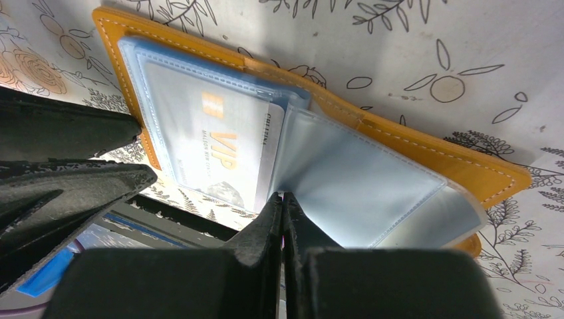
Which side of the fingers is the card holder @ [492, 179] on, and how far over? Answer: Approximately 7.2 centimetres right.
